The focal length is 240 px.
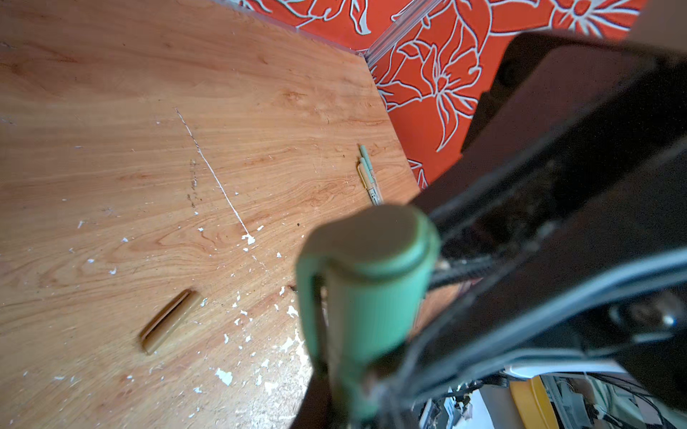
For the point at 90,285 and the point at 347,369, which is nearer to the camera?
the point at 347,369

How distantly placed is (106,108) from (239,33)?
251mm

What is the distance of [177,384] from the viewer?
22.4 cm

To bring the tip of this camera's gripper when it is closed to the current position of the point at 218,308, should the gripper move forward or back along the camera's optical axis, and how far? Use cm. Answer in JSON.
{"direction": "forward", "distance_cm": 17.2}

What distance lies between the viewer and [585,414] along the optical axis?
1.023 metres

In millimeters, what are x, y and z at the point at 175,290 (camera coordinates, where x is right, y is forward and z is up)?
(-177, 244, -80)

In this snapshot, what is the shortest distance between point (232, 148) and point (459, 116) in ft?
2.056

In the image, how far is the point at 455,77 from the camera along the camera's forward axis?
0.682 metres

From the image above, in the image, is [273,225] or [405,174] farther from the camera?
[405,174]

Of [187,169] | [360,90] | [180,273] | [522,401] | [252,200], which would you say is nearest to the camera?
[180,273]

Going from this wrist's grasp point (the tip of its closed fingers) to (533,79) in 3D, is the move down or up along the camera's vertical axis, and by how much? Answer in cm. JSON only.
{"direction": "up", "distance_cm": 7.9}

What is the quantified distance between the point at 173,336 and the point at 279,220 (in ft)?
0.561

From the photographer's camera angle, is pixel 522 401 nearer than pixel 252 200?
No

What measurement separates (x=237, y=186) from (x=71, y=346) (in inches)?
7.82

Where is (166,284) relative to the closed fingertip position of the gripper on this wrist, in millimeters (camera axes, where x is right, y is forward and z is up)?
(-183, 147, -23)

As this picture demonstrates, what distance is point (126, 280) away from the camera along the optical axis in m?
0.222

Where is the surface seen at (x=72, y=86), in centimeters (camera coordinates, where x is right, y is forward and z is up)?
(-27.2, 23.6, 10.9)

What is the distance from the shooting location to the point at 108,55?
266 mm

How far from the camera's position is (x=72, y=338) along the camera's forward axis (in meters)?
0.190

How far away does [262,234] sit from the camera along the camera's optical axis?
1.082 feet

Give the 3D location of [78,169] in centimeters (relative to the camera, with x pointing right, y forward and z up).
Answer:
(-24.9, 22.2, 3.1)

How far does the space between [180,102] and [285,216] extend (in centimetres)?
19.1

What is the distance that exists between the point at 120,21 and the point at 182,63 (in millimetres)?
66

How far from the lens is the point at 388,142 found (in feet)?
2.226

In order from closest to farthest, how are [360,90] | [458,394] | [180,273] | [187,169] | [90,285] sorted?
[90,285]
[180,273]
[187,169]
[458,394]
[360,90]

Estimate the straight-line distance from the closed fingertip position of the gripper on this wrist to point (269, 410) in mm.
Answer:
257

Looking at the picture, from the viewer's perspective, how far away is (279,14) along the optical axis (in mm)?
512
